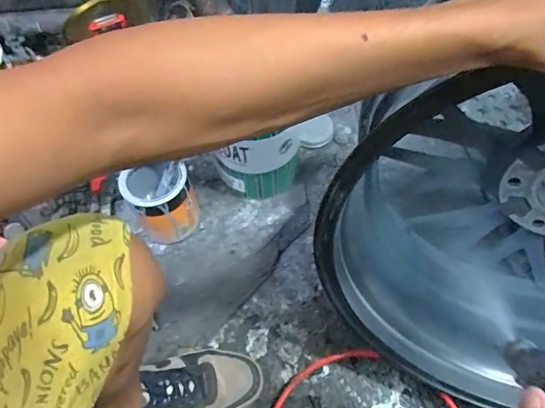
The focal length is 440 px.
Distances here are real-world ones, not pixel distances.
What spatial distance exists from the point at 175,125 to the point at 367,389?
58.7 cm

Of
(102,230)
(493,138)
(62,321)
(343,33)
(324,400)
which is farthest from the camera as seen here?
(324,400)

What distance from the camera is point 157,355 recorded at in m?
0.710

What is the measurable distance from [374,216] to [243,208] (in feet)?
0.996

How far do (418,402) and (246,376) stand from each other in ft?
0.887

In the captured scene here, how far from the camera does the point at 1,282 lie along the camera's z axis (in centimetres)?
27.3

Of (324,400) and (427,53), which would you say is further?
(324,400)

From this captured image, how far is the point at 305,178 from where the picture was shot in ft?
2.799

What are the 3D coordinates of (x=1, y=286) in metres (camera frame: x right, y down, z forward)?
(-0.169, 0.052, 0.272)

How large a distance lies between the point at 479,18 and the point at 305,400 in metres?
0.601

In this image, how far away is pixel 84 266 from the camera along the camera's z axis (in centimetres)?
27.8

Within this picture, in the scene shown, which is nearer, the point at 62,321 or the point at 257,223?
the point at 62,321

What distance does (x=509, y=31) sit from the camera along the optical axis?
23.7 centimetres

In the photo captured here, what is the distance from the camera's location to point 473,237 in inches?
27.29

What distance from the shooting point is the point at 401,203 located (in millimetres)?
715

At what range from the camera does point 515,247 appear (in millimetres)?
678

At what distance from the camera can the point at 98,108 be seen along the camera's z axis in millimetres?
217

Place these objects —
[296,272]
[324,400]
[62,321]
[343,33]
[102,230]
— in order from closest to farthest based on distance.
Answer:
[343,33] → [62,321] → [102,230] → [324,400] → [296,272]

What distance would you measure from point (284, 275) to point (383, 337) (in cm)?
24.9

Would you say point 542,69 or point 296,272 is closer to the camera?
point 542,69

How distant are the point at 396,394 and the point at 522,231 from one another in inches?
12.41

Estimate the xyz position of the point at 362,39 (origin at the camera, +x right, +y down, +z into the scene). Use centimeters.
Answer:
(4.8, -8.8, 23.4)

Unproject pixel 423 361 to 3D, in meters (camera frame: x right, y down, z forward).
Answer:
(0.206, 0.215, 0.598)
